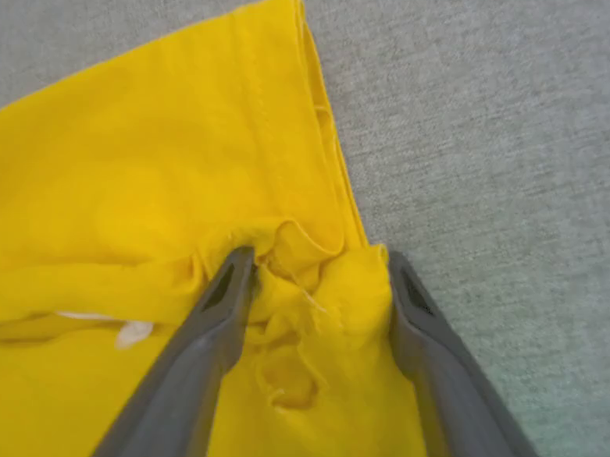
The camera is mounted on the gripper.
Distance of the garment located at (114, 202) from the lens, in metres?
Maybe 0.11 metres.
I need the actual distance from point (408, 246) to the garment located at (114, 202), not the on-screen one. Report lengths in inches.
Around 3 inches, point to point.
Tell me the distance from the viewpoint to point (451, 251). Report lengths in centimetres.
That's 9 centimetres.
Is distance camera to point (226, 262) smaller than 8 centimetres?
nope
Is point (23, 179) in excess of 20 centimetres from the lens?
nope
